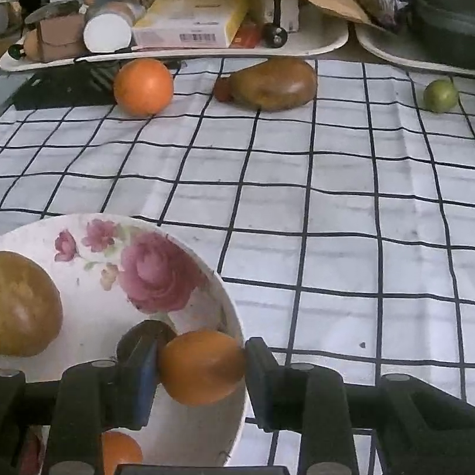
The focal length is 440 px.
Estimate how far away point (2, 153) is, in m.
0.378
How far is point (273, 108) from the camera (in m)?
0.345
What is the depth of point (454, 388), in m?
0.186
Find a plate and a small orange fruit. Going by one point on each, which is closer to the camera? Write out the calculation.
Plate: pixel (118, 271), depth ~ 25.3 cm
Small orange fruit: pixel (143, 86), depth ~ 34.5 cm
Depths: 25.3 < 34.5
Answer: plate
